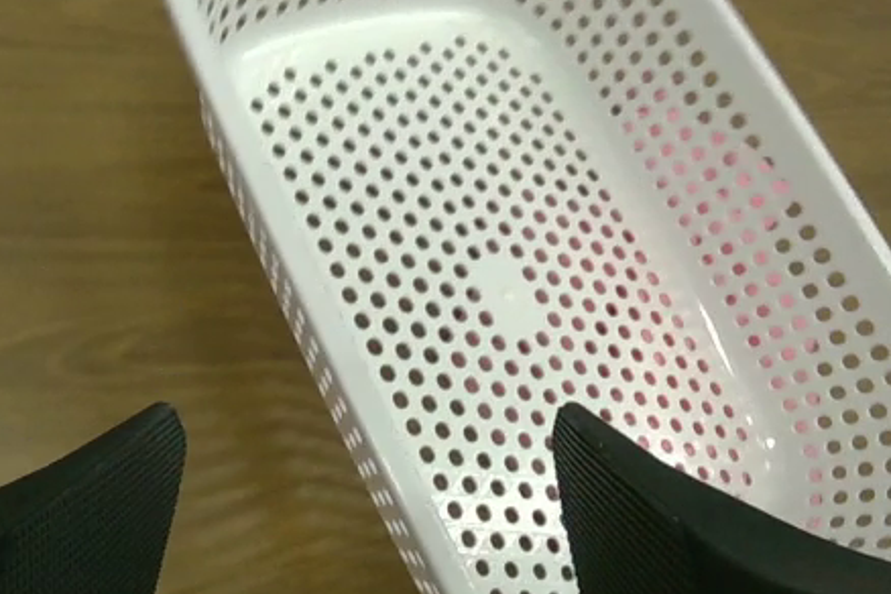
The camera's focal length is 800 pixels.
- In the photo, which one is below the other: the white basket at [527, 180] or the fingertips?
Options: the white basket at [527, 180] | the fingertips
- the fingertips
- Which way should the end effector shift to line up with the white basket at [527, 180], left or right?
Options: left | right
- right
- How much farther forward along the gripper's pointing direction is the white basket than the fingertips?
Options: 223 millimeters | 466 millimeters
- 223 millimeters
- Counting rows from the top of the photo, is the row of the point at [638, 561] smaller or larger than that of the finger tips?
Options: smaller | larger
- larger
